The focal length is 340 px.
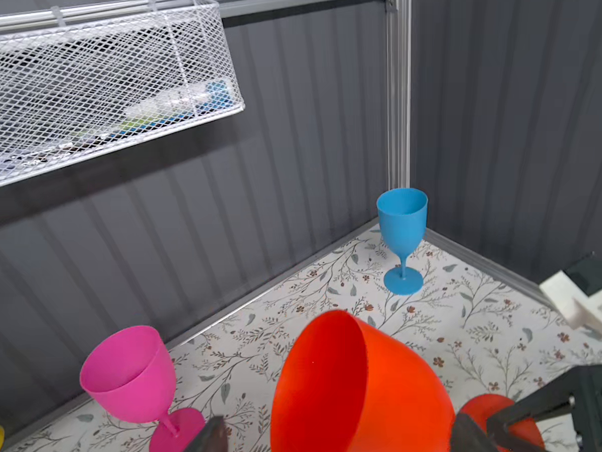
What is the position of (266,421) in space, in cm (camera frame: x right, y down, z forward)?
(-4.5, 25.7, 47.3)

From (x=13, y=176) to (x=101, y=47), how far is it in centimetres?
14.7

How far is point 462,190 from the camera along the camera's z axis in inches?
27.08

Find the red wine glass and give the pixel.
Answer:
(377, 408)

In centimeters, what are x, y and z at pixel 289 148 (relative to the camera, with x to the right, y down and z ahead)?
(-1.7, -13.4, 64.8)

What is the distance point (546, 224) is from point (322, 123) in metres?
0.45

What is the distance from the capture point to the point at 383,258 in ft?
2.28

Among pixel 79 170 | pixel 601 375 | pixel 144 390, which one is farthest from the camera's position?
pixel 79 170

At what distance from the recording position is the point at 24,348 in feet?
1.75

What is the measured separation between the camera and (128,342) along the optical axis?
435 mm

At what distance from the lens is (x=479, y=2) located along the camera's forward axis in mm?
522

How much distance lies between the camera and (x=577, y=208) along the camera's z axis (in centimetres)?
50.1

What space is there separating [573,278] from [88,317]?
63.5cm

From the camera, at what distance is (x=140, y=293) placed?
0.60m

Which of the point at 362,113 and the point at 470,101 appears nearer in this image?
the point at 470,101

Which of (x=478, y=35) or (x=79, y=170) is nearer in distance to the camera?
(x=79, y=170)

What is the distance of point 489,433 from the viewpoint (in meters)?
0.23

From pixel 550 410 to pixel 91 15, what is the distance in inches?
22.01
